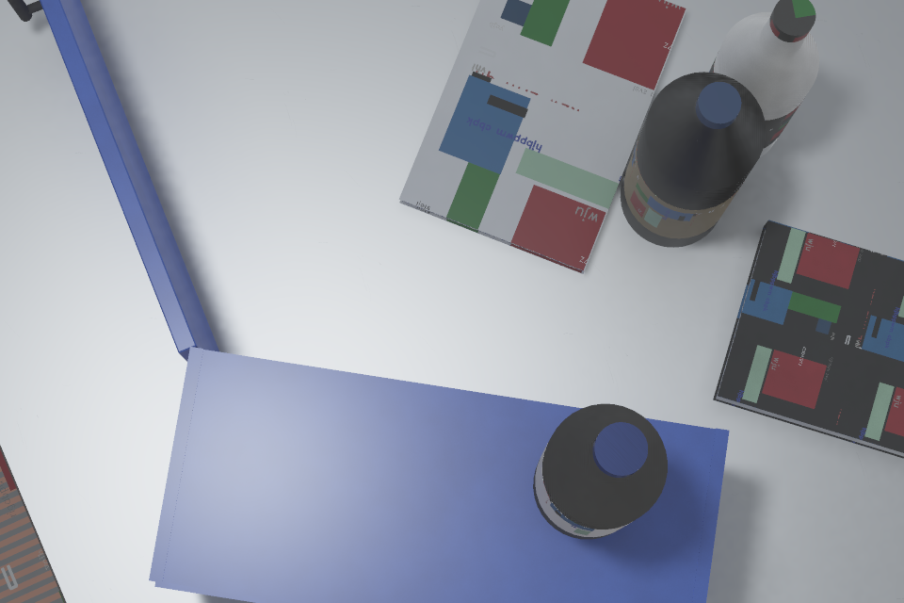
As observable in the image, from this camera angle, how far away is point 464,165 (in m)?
1.702

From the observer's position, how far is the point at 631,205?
1657mm

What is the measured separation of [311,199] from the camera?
5.621ft

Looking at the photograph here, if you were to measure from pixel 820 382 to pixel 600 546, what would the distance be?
1.060 feet

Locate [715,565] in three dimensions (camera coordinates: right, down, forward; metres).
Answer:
(0.216, 0.217, 1.664)

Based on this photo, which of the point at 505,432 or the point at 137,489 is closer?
the point at 505,432

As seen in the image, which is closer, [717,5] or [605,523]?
[605,523]

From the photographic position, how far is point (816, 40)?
1.735m

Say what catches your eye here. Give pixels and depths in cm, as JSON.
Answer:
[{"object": "book", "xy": [542, 121], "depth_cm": 170.8}]

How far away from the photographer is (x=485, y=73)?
5.626ft

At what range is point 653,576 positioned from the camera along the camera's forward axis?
1422 mm

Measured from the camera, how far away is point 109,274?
1.703 metres

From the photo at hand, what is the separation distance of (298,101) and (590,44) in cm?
25.3

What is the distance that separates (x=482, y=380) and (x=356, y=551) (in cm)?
30.1

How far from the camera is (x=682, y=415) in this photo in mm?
1684

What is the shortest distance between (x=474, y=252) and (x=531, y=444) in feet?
1.006

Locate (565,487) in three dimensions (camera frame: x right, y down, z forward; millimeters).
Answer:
(69, 113, 1228)

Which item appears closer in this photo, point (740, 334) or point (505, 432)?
point (505, 432)
